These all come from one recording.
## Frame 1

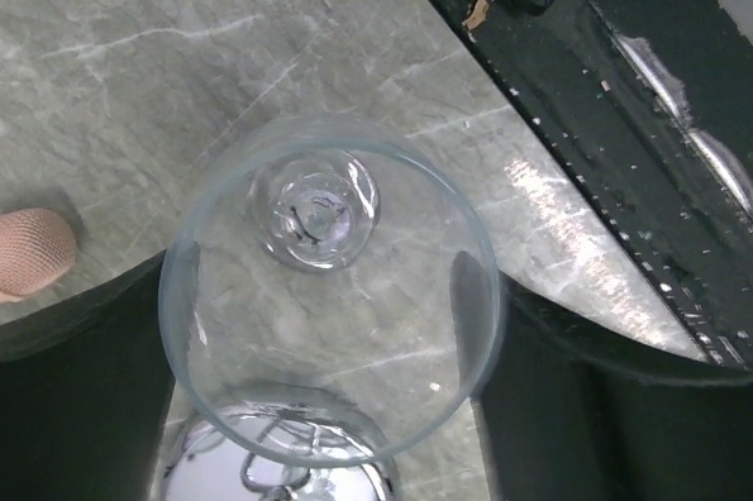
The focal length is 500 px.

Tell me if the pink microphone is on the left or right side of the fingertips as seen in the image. Left
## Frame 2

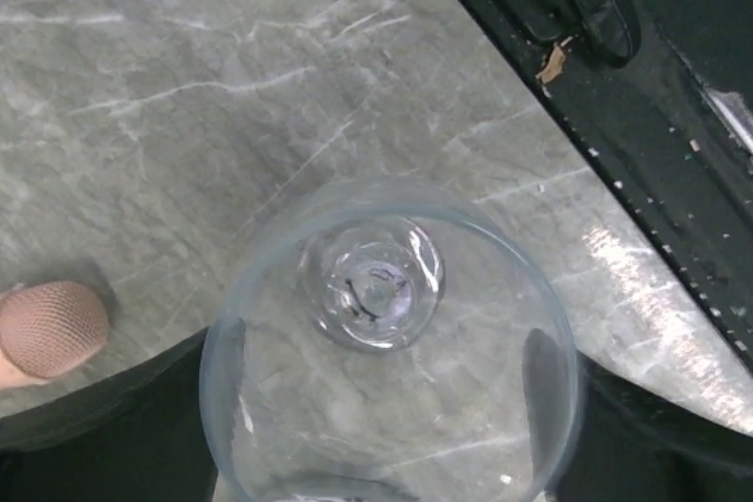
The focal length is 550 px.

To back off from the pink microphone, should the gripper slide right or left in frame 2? Right
